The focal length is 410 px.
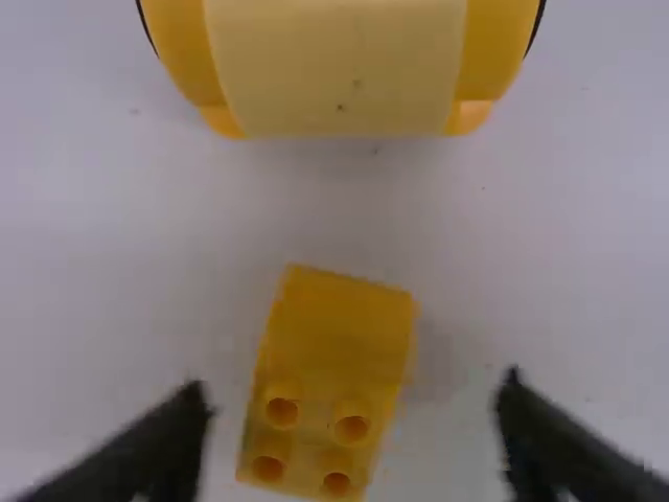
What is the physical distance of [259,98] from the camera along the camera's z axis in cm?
6.1

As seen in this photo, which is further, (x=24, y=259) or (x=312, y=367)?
(x=24, y=259)

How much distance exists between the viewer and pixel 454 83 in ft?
0.20

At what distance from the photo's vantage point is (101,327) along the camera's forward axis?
112mm

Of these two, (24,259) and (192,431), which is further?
(24,259)

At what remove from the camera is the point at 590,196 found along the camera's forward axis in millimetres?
94

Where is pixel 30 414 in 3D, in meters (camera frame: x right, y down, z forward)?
(-0.095, 0.049, 0.123)

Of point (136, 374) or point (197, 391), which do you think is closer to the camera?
point (197, 391)

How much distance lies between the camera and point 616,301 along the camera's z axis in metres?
0.10

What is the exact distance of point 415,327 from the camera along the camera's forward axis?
10.7 centimetres

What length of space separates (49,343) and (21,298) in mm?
15

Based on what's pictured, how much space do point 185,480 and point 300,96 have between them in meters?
0.08

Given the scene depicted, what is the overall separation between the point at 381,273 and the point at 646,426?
0.09 m

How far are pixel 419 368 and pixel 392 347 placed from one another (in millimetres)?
26

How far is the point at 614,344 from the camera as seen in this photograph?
0.11 metres

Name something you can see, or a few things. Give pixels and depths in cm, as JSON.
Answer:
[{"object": "brick", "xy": [335, 356], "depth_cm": 8.7}]

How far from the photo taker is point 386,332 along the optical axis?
9.1 centimetres

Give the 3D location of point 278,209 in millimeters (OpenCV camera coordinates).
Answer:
(-16, -11, 99)
